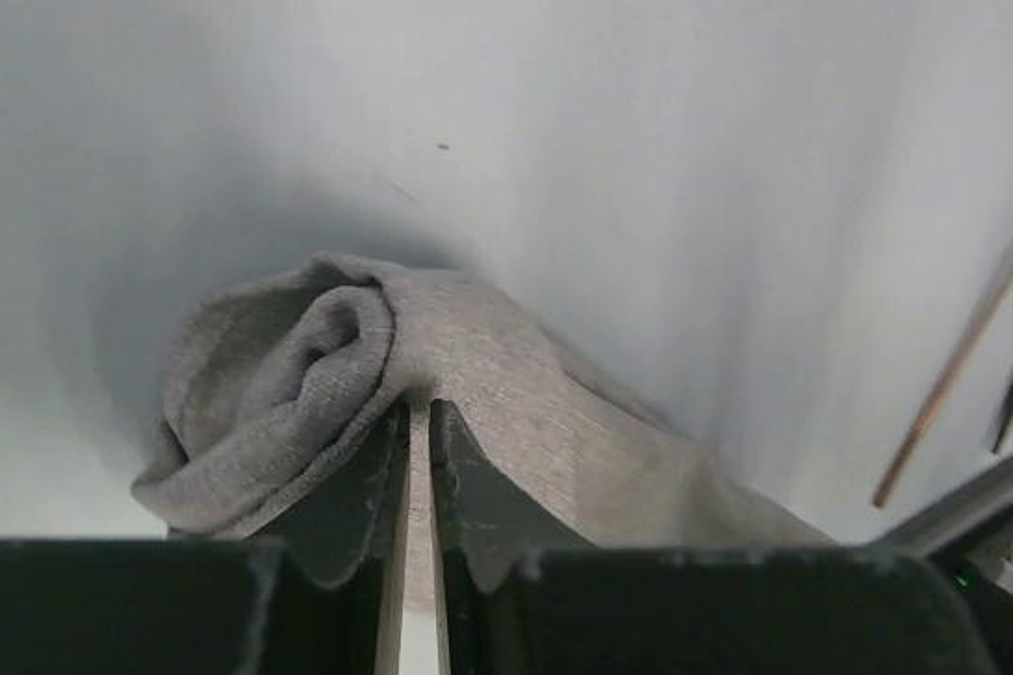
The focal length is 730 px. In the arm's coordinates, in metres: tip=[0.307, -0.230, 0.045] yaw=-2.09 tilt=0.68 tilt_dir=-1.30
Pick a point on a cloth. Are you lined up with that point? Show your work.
Cloth: at (288, 373)
Going straight down, the gripper lands at: (348, 355)
Gap right in the picture ≈ -0.023 m
Gap up in the picture ≈ 0.012 m (measured parallel to the ground, though from here the point appears below the landing spot)
Picture right, in the arm's axes = (cos(yaw), sin(yaw)) = (cos(-2.09), sin(-2.09)) = (-0.496, -0.868)
Picture up, in the arm's axes = (-sin(yaw), cos(yaw)) = (0.868, -0.496)
Move = gap right · picture right + gap up · picture up = -0.023 · (-0.496, -0.868) + 0.012 · (0.868, -0.496) = (0.022, 0.014) m
Goal = tip + move = (0.307, -0.230) + (0.022, 0.014) = (0.329, -0.216) m
Distance to move = √(0.022² + 0.014²) = 0.026 m
Lined up (within 0.02 m)? 0.026 ≥ 0.02, so no
